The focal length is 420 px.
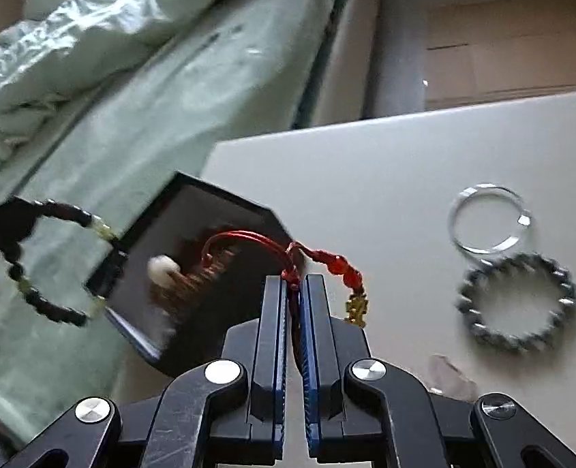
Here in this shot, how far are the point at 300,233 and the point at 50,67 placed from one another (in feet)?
2.368

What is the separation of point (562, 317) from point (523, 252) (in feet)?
0.160

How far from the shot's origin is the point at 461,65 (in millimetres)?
964

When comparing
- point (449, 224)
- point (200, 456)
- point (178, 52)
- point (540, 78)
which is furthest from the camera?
point (540, 78)

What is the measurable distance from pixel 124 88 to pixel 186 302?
51.6 cm

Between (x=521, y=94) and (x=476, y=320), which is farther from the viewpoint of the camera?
(x=521, y=94)

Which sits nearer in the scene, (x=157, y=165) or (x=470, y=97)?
(x=157, y=165)

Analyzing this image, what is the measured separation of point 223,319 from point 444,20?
121.6 centimetres

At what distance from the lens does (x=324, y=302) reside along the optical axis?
10.6 centimetres

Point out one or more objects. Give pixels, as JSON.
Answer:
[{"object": "thin silver bangle", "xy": [489, 218]}, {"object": "box", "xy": [174, 259]}, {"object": "red cord bracelet", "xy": [317, 255]}, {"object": "grey bead bracelet", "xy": [519, 303]}]

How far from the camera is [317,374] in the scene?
0.276 ft

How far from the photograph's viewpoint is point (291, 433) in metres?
0.220

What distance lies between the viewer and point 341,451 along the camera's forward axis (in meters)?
0.072

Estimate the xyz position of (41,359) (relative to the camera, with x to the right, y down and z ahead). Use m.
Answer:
(-0.232, 0.126, 0.339)

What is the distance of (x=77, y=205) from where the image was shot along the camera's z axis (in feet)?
1.521

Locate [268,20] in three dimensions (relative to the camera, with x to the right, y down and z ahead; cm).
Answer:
(-3.0, -31.5, 56.8)

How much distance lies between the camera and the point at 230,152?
38.9cm

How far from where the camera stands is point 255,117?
0.484 m
